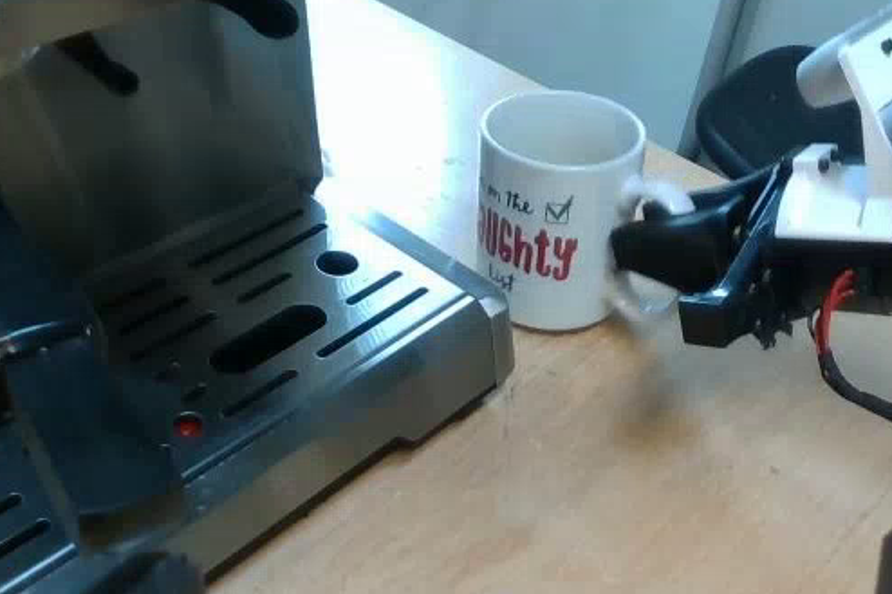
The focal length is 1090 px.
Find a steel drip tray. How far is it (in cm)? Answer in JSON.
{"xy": [284, 331], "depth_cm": 45.5}
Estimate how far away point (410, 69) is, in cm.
75.2
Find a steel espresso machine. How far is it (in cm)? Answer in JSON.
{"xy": [156, 322], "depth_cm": 44.3}
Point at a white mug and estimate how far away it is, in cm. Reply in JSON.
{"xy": [560, 179], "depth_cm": 49.7}
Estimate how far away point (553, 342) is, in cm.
56.0
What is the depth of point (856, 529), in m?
0.494
